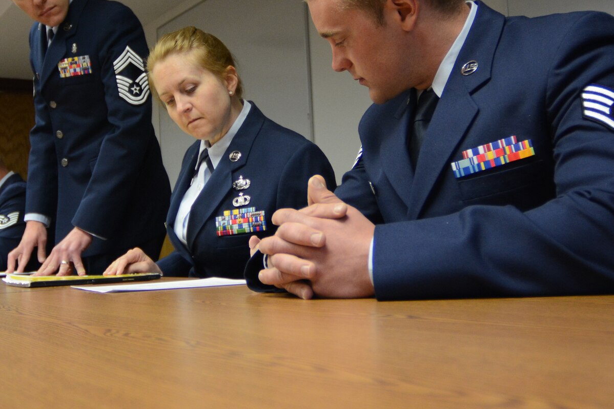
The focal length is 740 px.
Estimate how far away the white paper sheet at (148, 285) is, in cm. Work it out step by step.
Opposite edges: (81, 290), (245, 280)
Physical span ≈ 29.2 cm
Apparent span = sqrt((245 - 81)^2 + (290 - 280)^2) = 164 px
Depth = focal length * physical span / apparent span = 740 * 29.2 / 164 = 131.8 cm
